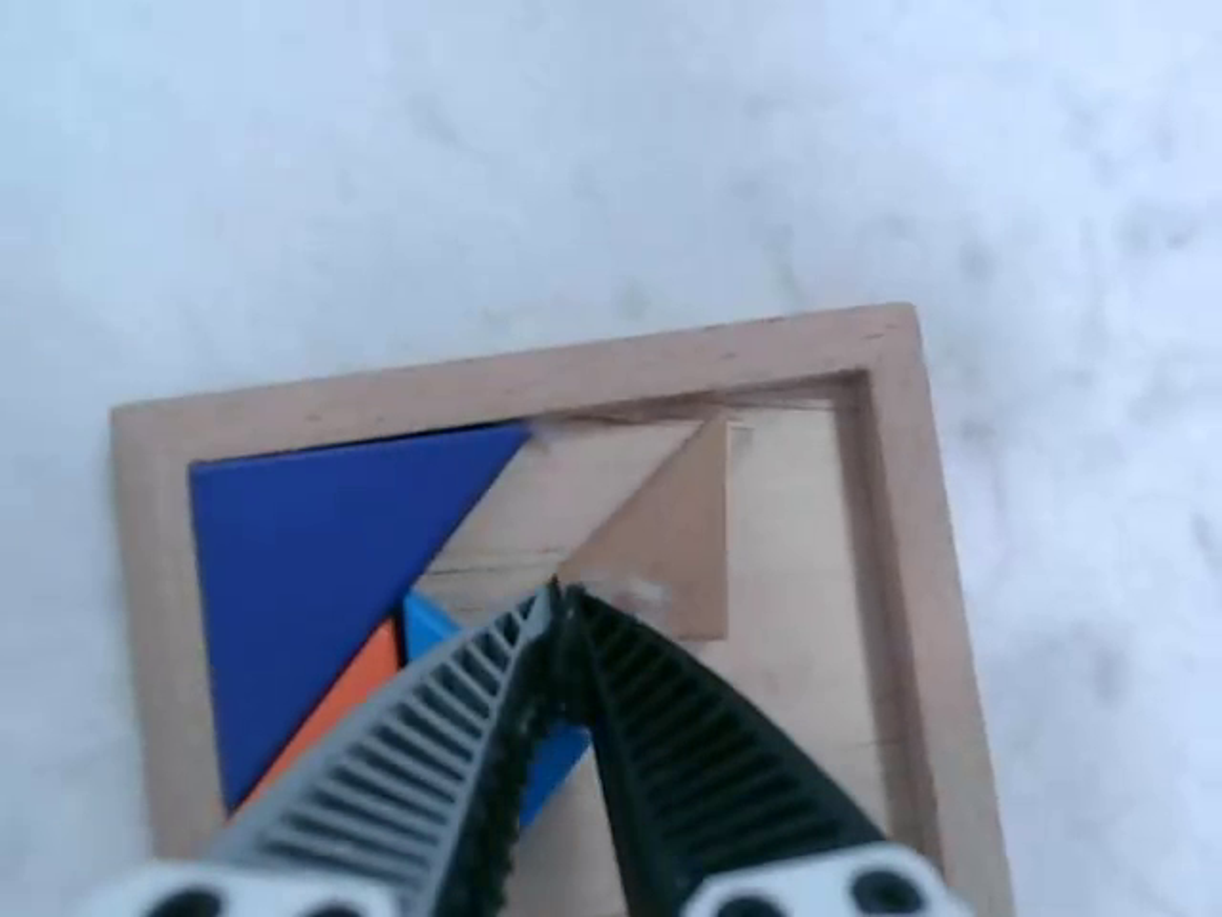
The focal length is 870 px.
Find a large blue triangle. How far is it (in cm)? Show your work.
Location: (323, 556)
Opposite edges: (195, 466), (382, 620)
Span in pixels = √((382 − 195)² + (620 − 466)²) = 242 px
Physical span ≈ 3.1 cm
Depth = focal length × physical span ÷ span in pixels = 870 × 3.1 ÷ 242 = 11.1 cm
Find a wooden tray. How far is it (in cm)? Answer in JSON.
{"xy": [516, 371], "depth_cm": 11.7}
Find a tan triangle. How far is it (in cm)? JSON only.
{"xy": [669, 545], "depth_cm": 12.2}
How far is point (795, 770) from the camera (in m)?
0.092
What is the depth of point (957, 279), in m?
0.128
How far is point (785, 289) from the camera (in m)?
0.126
